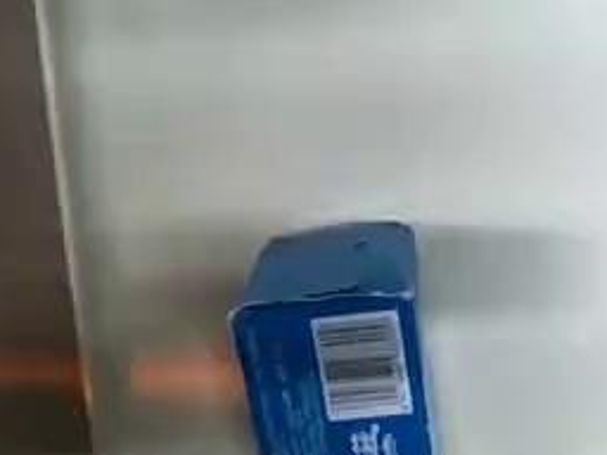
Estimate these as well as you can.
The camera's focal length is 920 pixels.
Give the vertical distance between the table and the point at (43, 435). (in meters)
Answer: 0.000m.
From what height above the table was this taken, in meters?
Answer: 0.301m.
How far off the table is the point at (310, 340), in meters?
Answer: 0.062m.
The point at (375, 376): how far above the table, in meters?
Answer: 0.062m.
